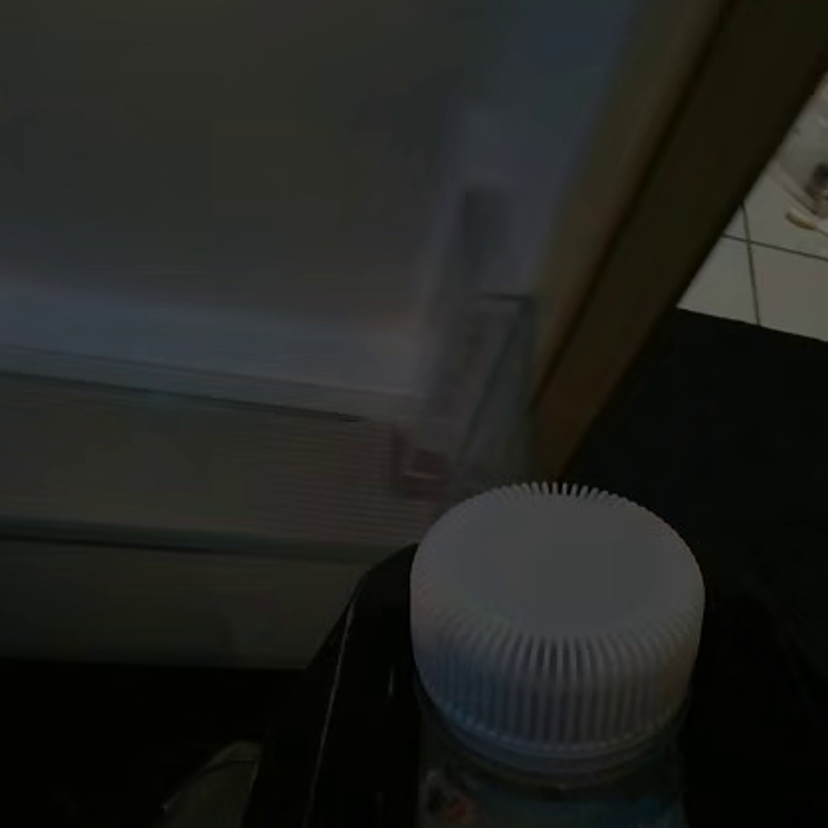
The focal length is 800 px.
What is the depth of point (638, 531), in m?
0.079
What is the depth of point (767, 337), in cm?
56.0
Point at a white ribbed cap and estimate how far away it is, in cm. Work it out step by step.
Location: (555, 593)
Edges: (413, 629), (700, 629)
Span in the image = 700 − 413 = 287 px
Real span ≈ 2.5 cm
Distance from the camera = focal length × real span / span in the image = 800 × 2.5 / 287 = 7.0 cm
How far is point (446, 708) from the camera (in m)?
0.071
